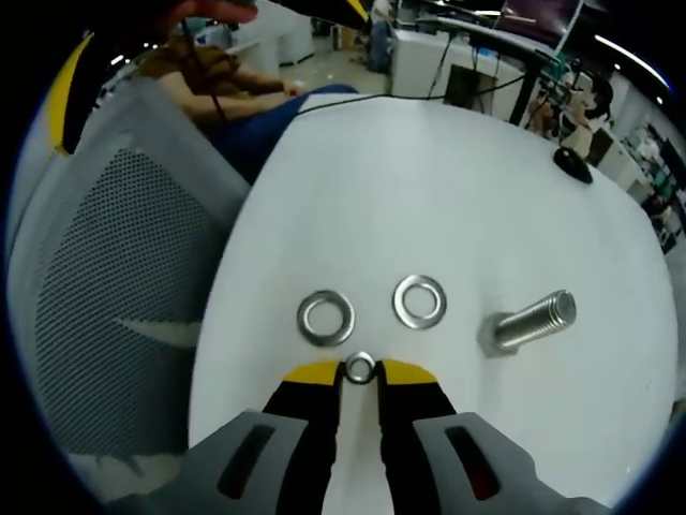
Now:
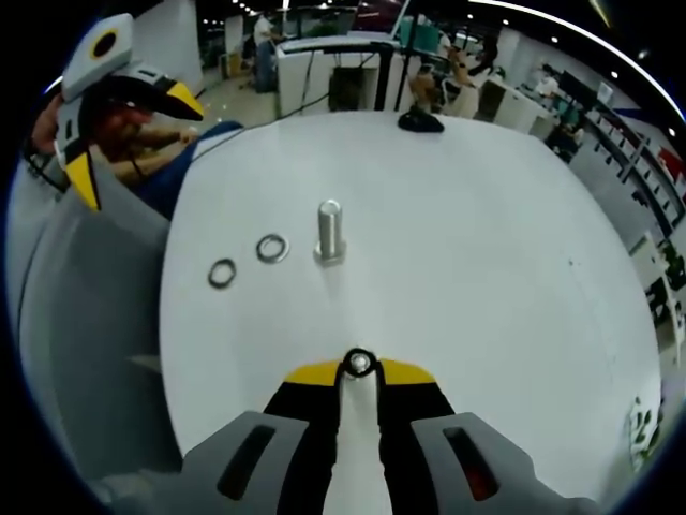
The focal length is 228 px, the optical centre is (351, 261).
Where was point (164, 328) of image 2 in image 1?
[200, 359]
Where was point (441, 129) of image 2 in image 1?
[589, 180]
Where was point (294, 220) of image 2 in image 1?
[452, 259]
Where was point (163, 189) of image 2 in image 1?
[251, 139]
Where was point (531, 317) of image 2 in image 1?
out of view
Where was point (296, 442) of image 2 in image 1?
on the gripper
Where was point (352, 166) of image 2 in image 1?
[519, 198]
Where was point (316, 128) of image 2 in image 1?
[469, 125]
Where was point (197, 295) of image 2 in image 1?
[267, 335]
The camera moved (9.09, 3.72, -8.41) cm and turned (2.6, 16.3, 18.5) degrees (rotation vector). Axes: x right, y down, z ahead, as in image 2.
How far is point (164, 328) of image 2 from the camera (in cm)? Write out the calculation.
Match in image 1: (200, 359)
Lens distortion: too large to triangulate
Depth by eye ≈ 17.2 cm
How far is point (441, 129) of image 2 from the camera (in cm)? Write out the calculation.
Match in image 1: (589, 180)
Lens distortion: too large to triangulate
Depth by eye ≈ 41.0 cm
